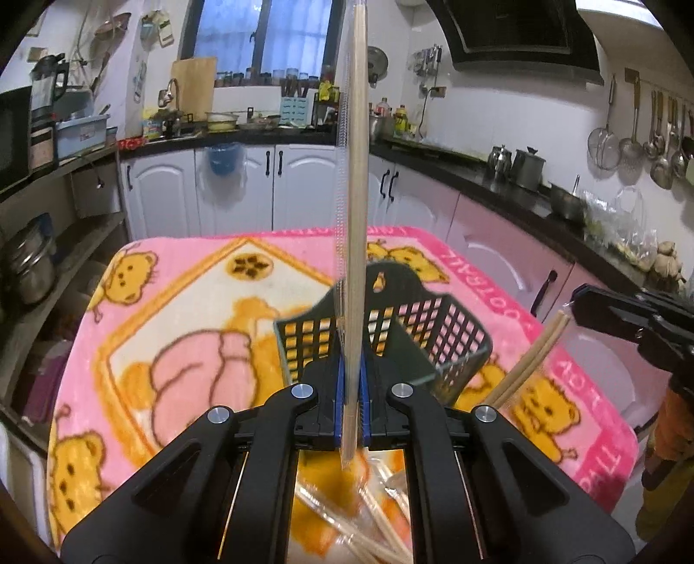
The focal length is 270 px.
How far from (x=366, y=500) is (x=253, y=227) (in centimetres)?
141.4

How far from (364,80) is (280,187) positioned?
1359 mm

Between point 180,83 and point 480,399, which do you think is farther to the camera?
point 180,83

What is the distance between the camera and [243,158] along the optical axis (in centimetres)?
116.0

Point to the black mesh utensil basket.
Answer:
[390,329]

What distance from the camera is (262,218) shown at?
1.39 meters

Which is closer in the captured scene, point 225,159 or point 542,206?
point 542,206

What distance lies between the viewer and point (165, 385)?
9.44 inches

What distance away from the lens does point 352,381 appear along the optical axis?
9.0 cm

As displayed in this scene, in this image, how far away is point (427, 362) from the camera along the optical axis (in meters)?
0.20

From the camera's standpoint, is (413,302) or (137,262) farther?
(137,262)

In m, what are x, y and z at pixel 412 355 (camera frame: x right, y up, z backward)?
(0.057, -0.069, -0.221)

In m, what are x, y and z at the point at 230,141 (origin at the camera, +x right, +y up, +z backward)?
(-0.563, 0.656, -1.095)

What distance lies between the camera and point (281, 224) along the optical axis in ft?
4.76

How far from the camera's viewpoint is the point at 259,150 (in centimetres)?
117.4

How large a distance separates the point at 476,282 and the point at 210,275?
1.740 ft

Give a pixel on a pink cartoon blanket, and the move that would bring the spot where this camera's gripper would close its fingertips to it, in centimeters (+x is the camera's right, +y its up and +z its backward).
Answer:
(173, 326), offset (-24.7, -3.6, -18.8)

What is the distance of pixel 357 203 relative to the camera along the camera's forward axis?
0.08m

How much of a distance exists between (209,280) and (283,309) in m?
0.15
